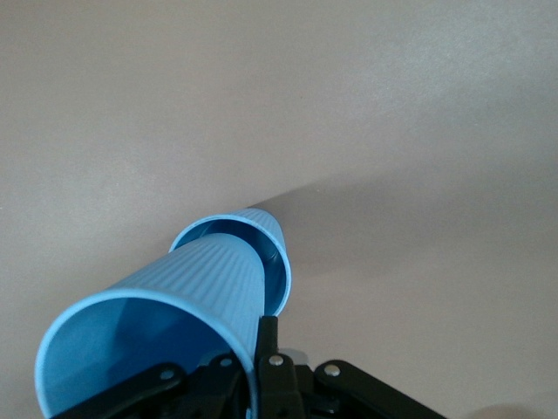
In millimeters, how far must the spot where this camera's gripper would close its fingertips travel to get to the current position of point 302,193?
169

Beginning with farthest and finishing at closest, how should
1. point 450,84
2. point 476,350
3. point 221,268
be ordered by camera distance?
point 476,350, point 450,84, point 221,268

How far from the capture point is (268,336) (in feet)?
0.45

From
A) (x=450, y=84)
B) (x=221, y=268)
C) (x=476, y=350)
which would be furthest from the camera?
(x=476, y=350)

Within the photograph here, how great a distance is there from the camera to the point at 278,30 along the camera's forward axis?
0.938 feet

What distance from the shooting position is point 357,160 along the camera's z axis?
0.990 ft

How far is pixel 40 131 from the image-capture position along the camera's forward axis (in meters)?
0.32

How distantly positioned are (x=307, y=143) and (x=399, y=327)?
200mm

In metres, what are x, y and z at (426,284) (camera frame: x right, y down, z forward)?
(0.138, 0.069, 0.319)

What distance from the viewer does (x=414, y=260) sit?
0.32 meters

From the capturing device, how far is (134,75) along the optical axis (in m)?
0.30

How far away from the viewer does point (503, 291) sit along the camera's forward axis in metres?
0.31

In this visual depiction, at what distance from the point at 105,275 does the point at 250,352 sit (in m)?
0.29

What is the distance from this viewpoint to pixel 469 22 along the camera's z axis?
0.27 meters

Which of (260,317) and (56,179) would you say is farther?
(56,179)

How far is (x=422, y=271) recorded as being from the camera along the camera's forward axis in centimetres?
31.7

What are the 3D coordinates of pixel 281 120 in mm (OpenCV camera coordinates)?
(0, -80, 301)

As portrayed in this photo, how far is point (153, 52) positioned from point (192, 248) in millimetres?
220

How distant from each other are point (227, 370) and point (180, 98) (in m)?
0.26

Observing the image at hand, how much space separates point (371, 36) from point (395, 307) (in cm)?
24.7

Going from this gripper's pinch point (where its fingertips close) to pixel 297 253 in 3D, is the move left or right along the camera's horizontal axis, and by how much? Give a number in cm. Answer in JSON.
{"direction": "right", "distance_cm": 2.7}

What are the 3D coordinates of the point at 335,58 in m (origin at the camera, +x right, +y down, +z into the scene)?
(0.046, -0.130, 0.287)

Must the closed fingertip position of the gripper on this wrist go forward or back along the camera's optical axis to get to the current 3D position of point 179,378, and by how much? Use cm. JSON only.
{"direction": "back", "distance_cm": 5.6}

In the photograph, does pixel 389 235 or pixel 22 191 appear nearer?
pixel 389 235

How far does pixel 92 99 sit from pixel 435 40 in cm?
30.7

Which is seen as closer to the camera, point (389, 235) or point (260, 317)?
point (260, 317)

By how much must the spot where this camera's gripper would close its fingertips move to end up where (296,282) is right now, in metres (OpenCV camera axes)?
(0.026, 0.010, 0.165)
